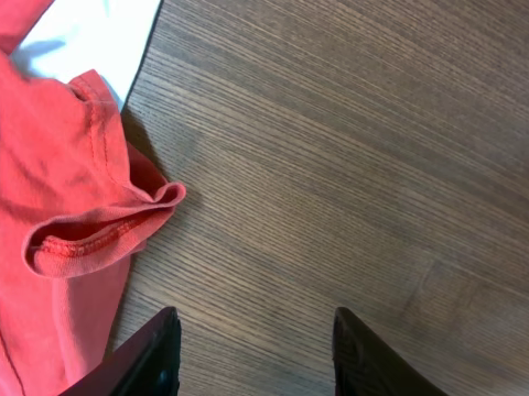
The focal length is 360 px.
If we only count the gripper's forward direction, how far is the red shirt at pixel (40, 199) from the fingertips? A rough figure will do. 90 mm
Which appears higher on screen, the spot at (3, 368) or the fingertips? the fingertips
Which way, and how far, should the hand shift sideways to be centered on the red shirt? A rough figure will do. left: 110 mm
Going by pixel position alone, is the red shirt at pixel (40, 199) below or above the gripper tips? above
